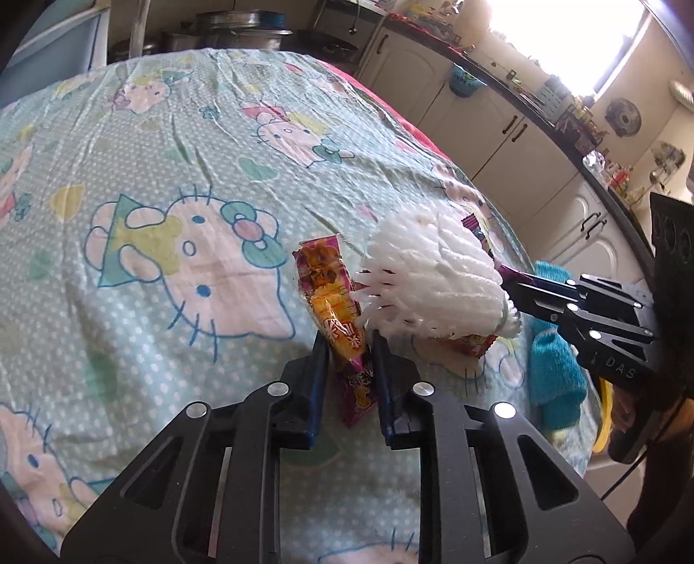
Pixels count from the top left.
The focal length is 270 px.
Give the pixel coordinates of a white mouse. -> No white mouse in view, so I can't say.
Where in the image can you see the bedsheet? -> (174, 174)
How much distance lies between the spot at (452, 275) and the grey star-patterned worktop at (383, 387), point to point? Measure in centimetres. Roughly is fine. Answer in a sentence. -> This photo doesn't show any grey star-patterned worktop.
